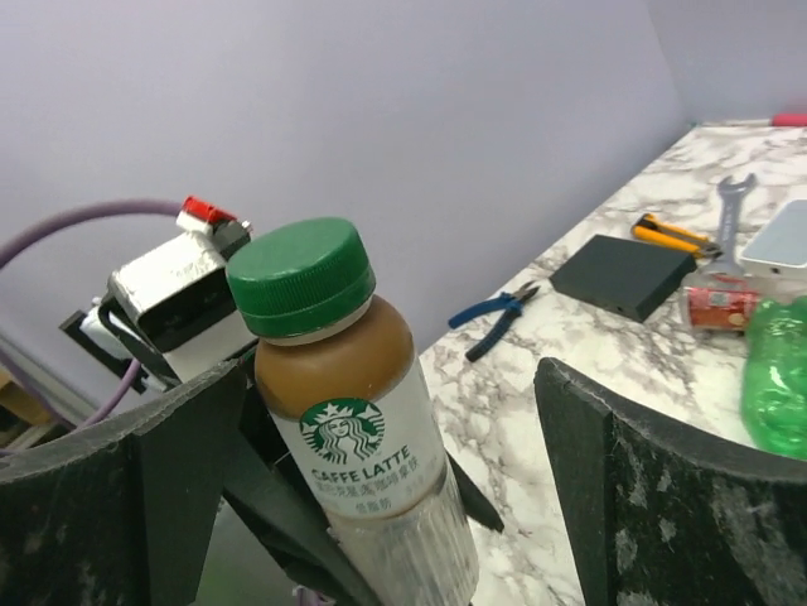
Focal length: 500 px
Question: Estimate the straight-line distance from the gripper tips to the bottle at column 341, row 381. Give it in inches.
Answer: Roughly 0.7 inches.

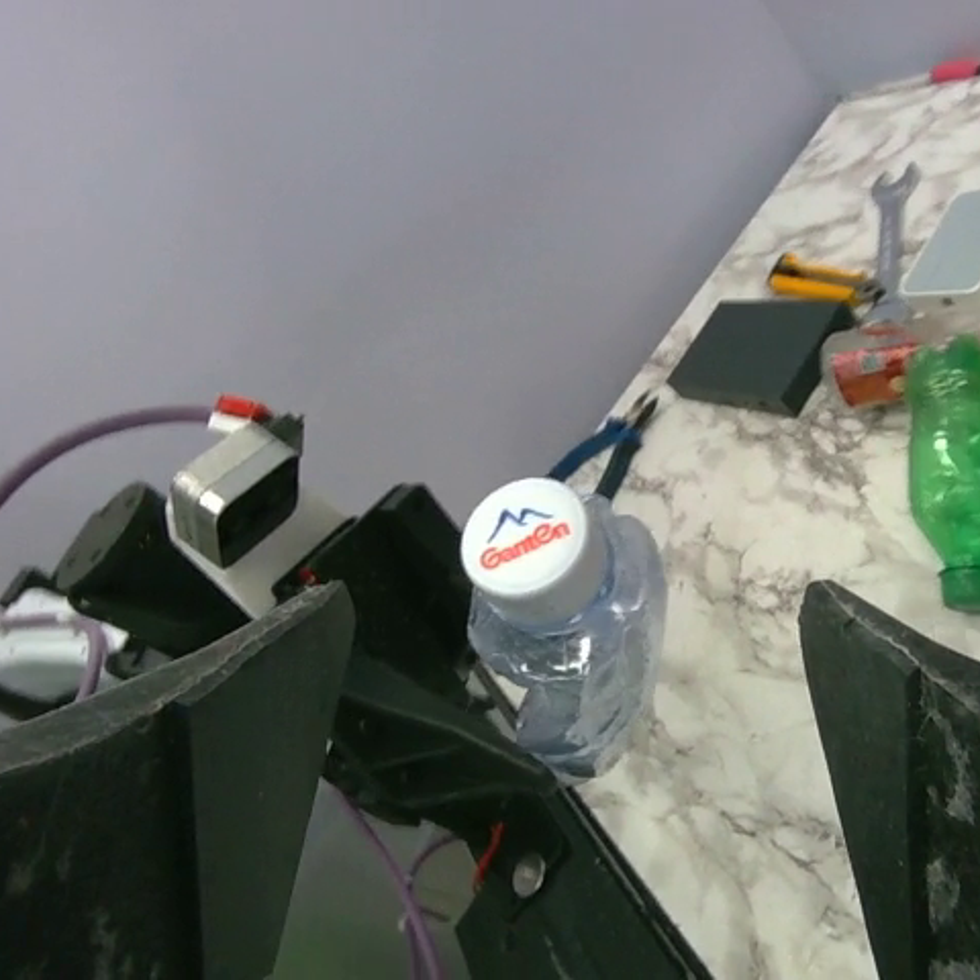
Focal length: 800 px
Question: Estimate the straight-line distance from the gripper tips to the green bottle at column 962, row 460. Give it in inches.
Answer: Roughly 14.0 inches.

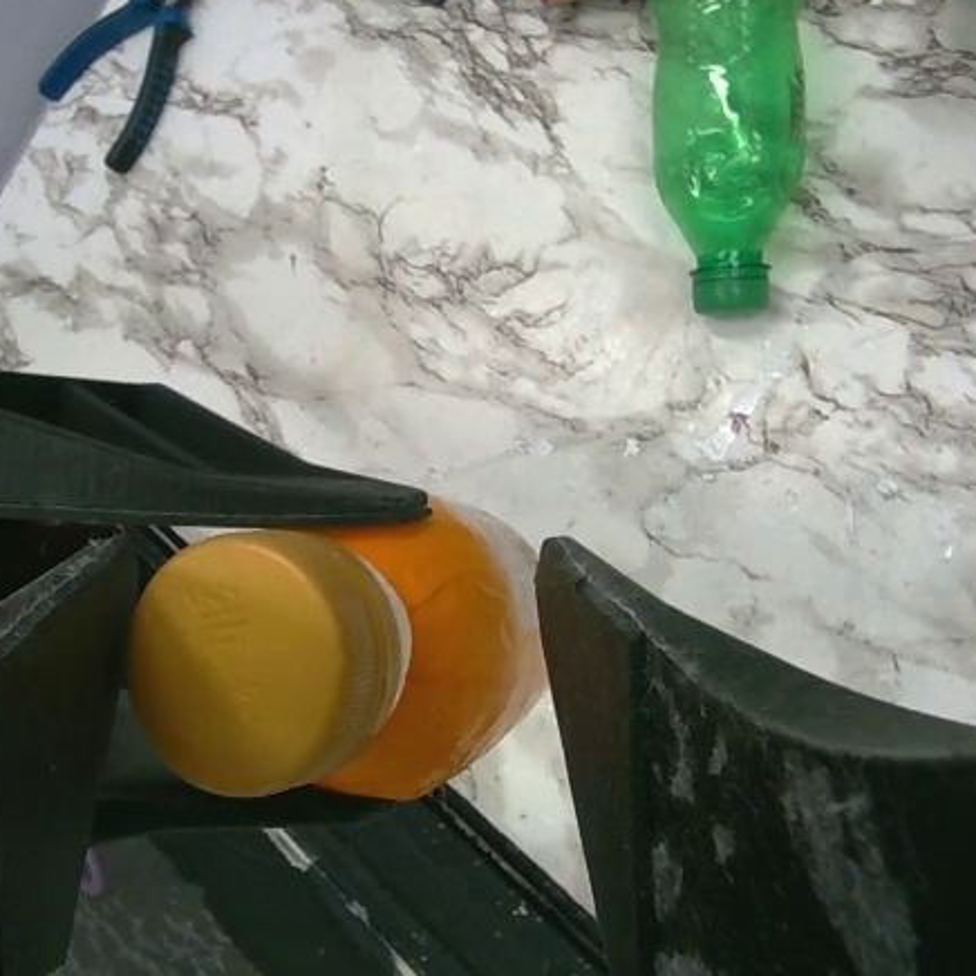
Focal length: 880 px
Question: Estimate the straight-line distance from the gripper tips to the bottle at column 348, row 661. Give it in inches.
Answer: Roughly 1.2 inches.

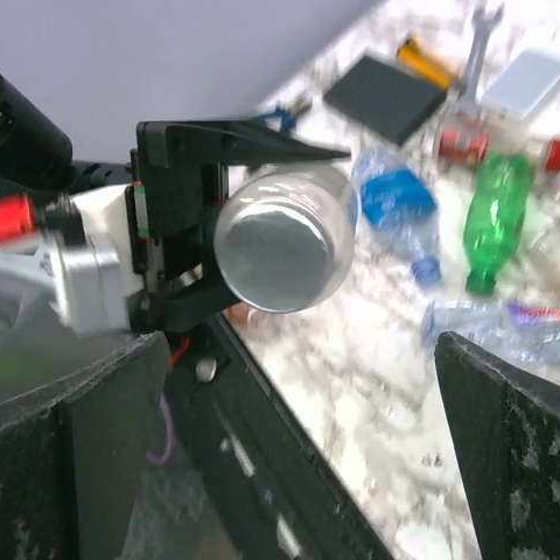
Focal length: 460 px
Question: Estimate the straight-line distance from the gripper tips to the blue label at column 396, row 197. Give it in inches.
Answer: Roughly 17.1 inches.

